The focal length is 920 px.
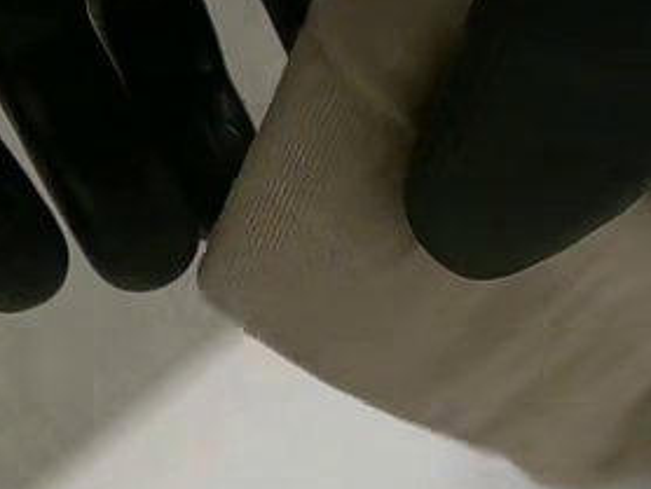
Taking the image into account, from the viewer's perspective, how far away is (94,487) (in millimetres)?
598

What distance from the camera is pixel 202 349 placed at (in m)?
0.686

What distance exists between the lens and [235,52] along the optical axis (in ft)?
2.239

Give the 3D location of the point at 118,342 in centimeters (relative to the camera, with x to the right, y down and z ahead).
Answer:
(-15.2, 7.2, 65.9)

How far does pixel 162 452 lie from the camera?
0.593 metres

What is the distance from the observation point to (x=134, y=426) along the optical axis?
25.39 inches

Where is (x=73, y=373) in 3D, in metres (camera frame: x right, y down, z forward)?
(-0.182, 0.093, 0.646)

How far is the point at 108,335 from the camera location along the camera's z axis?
0.655 m

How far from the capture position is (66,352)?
0.643 m

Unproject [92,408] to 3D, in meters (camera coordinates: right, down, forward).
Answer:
(-0.170, 0.120, 0.653)

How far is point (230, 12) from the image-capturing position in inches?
26.71

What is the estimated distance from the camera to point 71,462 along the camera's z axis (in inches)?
25.41
